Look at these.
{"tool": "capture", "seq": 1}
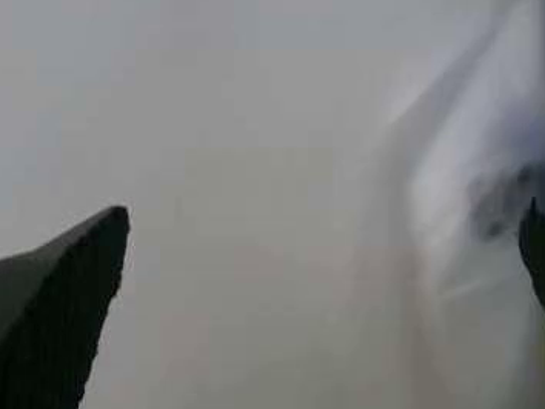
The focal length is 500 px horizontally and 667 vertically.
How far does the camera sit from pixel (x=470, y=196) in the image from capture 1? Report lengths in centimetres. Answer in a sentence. The camera is 32.8cm from pixel (x=470, y=196) in the image from capture 1.
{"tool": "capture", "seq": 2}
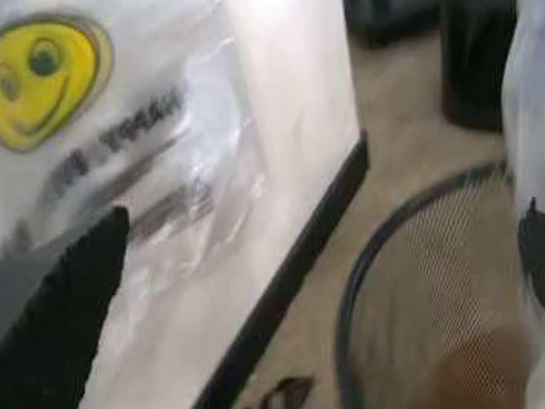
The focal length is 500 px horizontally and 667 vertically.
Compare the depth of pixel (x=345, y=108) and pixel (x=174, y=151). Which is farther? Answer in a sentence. My answer is pixel (x=345, y=108).
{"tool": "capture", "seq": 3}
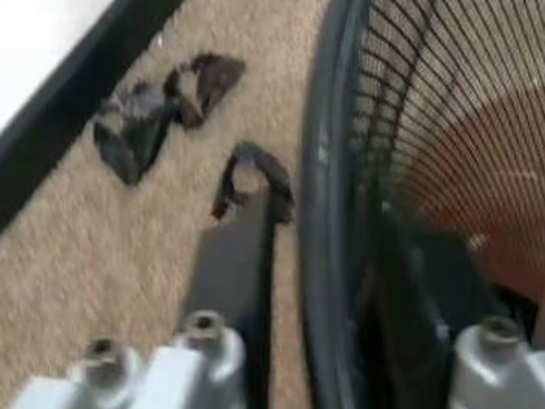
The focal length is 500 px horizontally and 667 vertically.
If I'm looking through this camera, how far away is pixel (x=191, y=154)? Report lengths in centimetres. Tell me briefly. 39.6cm.
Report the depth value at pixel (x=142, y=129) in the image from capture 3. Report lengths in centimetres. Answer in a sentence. The camera is 39.9cm from pixel (x=142, y=129) in the image from capture 3.
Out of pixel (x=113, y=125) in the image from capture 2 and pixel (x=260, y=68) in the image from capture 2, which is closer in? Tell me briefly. Going with pixel (x=113, y=125) in the image from capture 2.
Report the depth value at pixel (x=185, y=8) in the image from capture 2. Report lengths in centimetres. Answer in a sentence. Its depth is about 41.7cm.
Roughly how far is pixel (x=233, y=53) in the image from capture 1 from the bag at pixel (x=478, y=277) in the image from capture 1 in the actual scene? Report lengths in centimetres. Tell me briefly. Close to 19.9cm.
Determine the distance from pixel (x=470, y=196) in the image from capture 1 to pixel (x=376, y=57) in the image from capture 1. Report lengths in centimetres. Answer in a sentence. The distance is about 10.1cm.
